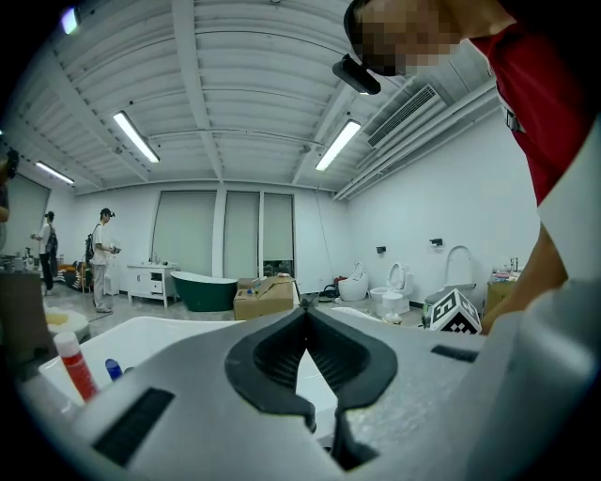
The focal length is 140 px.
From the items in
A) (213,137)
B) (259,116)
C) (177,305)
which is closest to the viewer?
(259,116)

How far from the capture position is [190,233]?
2820 mm

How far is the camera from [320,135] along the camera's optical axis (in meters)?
1.898

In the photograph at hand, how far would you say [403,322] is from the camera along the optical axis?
5.218 feet

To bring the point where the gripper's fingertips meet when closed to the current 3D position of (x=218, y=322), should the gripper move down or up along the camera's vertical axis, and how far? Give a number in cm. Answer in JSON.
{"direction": "down", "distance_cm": 46.2}

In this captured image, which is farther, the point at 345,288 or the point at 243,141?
the point at 345,288

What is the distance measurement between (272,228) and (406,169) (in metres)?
3.156

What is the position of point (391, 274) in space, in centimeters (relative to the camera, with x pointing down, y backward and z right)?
(62.7, -223.3, 157.7)

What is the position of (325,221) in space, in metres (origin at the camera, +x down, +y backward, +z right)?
(-0.492, -3.764, 0.630)

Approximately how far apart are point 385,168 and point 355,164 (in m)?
0.670

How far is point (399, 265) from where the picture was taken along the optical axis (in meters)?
2.093

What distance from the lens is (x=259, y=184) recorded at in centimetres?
339.4

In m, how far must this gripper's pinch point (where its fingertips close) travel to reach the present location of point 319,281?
3.539

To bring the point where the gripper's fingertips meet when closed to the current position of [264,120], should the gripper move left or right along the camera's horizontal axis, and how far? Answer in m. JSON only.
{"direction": "left", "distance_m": 0.578}

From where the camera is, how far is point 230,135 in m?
1.936

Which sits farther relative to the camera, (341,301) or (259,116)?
(341,301)

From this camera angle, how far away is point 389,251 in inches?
105.28

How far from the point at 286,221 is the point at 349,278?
6.688 ft

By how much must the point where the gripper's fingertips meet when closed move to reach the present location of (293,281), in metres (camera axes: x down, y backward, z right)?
(0.507, -1.733, -0.122)

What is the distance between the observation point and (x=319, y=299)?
3000 millimetres

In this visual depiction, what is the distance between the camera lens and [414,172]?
2.035m

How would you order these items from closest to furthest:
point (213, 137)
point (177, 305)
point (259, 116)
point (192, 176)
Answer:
point (259, 116) → point (213, 137) → point (177, 305) → point (192, 176)

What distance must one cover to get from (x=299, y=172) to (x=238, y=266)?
8.245 ft

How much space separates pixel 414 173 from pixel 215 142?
3.631 metres

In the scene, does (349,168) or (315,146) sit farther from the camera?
(349,168)

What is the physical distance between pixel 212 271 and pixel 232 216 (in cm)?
136.2

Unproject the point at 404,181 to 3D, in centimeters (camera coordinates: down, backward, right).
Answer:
(-111.0, -227.0, 196.3)
